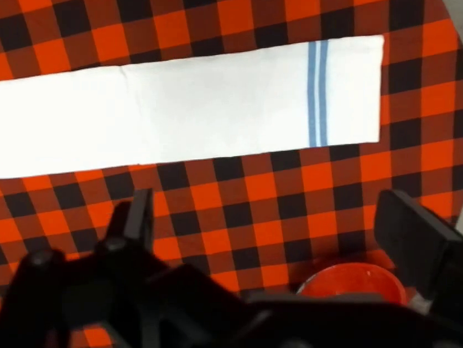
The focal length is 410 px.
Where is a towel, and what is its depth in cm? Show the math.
Location: (218, 106)
Endpoints: (134, 64), (144, 164)
Size in the image = √((144 − 134)² + (164 − 64)²) = 100 px
Actual size ≈ 14.2 cm
Depth = focal length × actual size ÷ size in the image = 410 × 14.2 ÷ 100 = 58.2 cm
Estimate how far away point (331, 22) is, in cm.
49.4
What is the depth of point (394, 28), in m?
0.492
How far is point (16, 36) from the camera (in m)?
0.521
